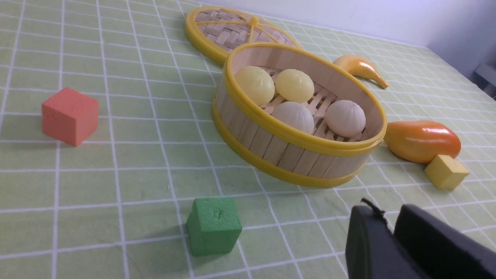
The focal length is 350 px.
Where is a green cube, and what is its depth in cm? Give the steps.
Position in the image: (214, 227)
Edge pixels: (211, 198), (216, 253)
Span in the image = √((216 - 211)² + (253 - 198)²) = 55 px
Physical span ≈ 4.6 cm
Depth = focal length · physical span / span in the image = 350 · 4.6 / 55 = 29.3 cm
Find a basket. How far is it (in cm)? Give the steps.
Position in the image: (317, 160)
Edge pixels: (220, 82), (371, 151)
Span in the image = √((371 - 220)² + (151 - 82)²) = 166 px
Physical span ≈ 19.0 cm
Depth = focal length · physical span / span in the image = 350 · 19.0 / 166 = 40.1 cm
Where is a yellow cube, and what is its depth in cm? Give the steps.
Position in the image: (446, 171)
Edge pixels: (434, 185), (456, 160)
Span in the image = √((456 - 434)² + (185 - 160)²) = 33 px
Physical span ≈ 4.7 cm
Depth = focal length · physical span / span in the image = 350 · 4.7 / 33 = 49.8 cm
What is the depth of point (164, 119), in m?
0.402
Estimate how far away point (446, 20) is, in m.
1.063
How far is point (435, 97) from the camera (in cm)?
79.3
